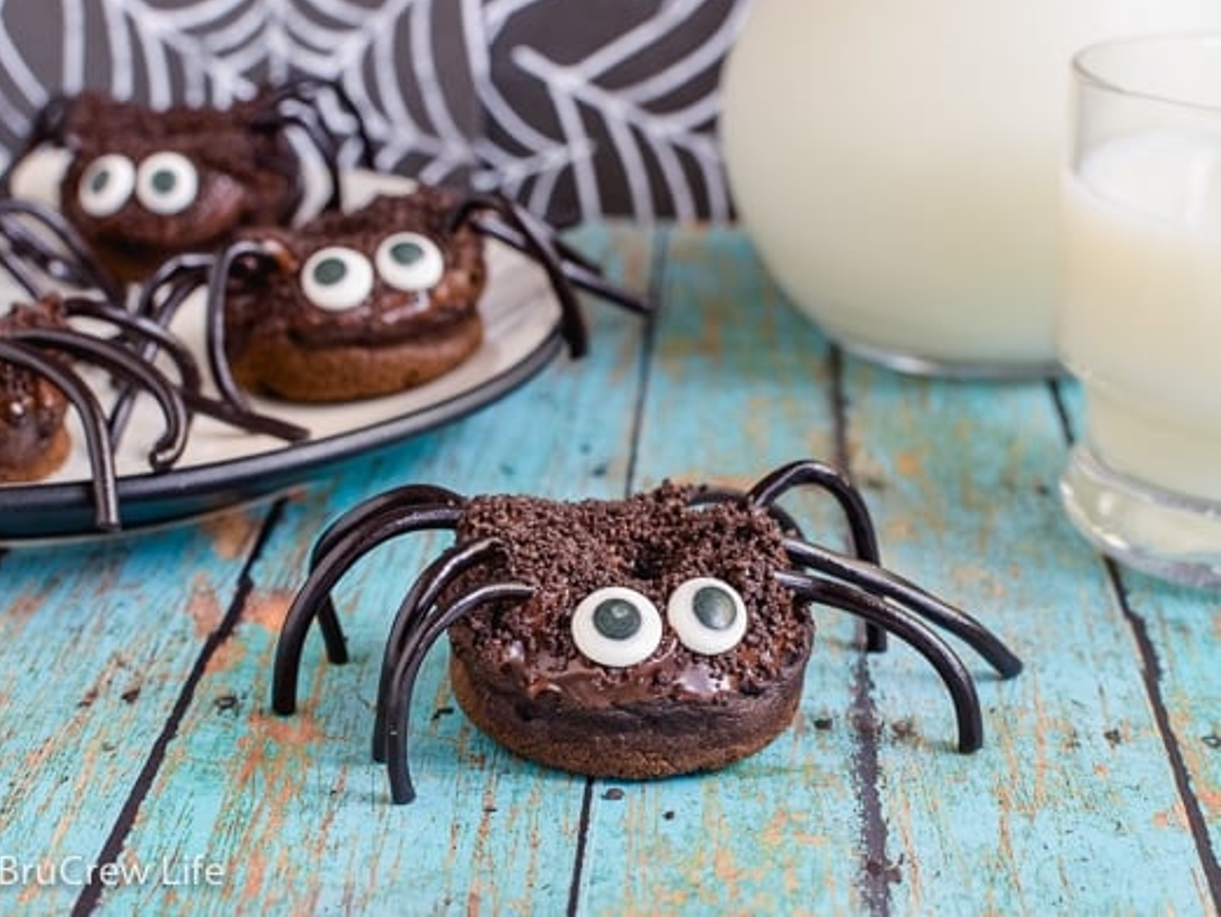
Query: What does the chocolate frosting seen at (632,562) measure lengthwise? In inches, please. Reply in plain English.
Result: It's about 3.0 in long.
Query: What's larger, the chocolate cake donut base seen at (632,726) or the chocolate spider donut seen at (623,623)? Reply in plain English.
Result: The chocolate spider donut.
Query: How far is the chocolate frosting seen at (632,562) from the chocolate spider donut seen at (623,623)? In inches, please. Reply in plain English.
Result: The distance is about 1.1 in.
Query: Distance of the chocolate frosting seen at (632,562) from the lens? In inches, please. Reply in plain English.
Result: Around 24.4 in.
